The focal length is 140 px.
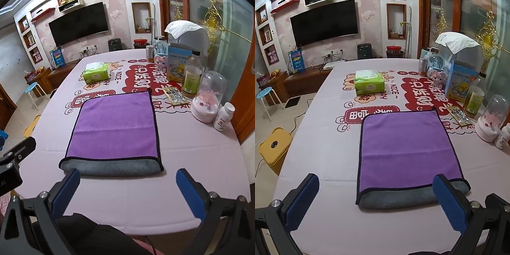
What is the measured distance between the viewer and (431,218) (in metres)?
0.258

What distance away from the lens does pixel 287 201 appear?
2.42 inches

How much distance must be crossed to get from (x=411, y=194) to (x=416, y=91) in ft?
1.619

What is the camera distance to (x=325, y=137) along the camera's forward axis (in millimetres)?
440

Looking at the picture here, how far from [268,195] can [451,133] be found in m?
1.606

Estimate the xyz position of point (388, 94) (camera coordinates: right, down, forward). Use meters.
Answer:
(0.027, -0.154, 0.615)

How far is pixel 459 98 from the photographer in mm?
578

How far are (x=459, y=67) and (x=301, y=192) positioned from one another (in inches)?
25.10

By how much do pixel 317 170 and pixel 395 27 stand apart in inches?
88.53

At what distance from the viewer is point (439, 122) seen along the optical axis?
0.476 metres

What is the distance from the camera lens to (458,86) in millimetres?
538

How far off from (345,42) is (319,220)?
238.5 centimetres

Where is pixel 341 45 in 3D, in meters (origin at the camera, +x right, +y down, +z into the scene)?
(-0.656, -1.408, 1.921)

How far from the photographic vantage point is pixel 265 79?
1651 millimetres

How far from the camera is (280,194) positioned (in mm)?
284

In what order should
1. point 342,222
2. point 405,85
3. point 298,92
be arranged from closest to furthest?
point 342,222
point 405,85
point 298,92

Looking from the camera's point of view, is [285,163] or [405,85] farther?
[405,85]

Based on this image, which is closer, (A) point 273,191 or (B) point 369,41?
(A) point 273,191

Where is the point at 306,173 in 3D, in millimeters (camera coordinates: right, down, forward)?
(-224, 136, 341)

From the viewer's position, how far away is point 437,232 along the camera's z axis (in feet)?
0.755

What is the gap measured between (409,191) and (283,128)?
6.357 feet

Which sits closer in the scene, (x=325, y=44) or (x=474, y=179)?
(x=474, y=179)

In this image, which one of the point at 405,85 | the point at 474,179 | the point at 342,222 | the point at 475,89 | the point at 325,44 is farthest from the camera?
the point at 325,44
